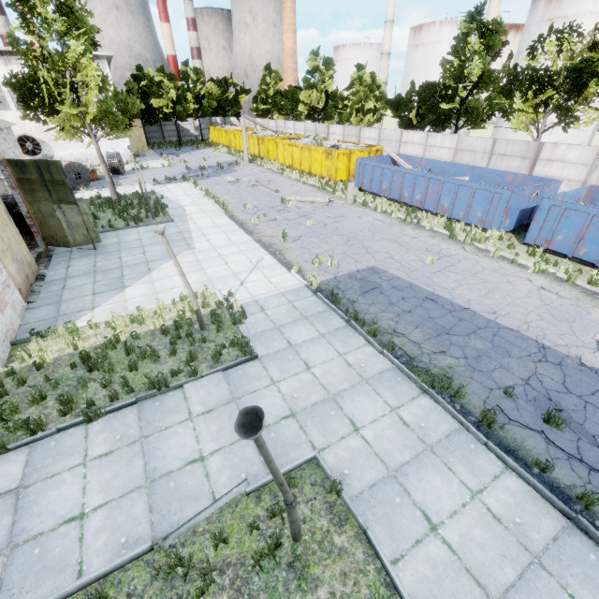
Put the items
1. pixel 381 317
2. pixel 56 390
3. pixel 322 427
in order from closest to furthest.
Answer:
pixel 322 427 → pixel 56 390 → pixel 381 317

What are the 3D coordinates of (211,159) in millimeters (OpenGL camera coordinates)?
(-11074, 17520, -37500)

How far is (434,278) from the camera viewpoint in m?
11.7

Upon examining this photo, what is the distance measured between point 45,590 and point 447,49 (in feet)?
238

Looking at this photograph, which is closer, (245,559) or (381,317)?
(245,559)

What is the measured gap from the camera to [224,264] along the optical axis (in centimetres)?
1288

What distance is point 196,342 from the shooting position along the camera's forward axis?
868 cm

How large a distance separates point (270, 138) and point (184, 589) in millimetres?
37966

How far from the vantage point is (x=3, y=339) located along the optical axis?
828 cm

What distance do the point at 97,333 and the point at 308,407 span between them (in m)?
6.82

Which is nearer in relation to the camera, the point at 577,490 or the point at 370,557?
the point at 370,557

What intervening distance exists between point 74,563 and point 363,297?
9277 mm

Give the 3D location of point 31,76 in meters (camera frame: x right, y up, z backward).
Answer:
(-14.18, 11.80, -15.84)

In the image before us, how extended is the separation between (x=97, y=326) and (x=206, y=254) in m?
5.77

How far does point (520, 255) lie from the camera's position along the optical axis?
1338 cm

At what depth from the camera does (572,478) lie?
5461 mm

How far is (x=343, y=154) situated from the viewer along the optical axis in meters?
24.5

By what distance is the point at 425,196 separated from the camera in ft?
59.7

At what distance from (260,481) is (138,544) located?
2.02 metres

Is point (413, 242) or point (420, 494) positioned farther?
point (413, 242)

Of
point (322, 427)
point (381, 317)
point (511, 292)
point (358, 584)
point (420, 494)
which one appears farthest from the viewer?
point (511, 292)

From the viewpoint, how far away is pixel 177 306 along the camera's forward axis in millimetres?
9922

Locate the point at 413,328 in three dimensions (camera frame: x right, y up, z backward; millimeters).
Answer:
(3459, -897, -9109)
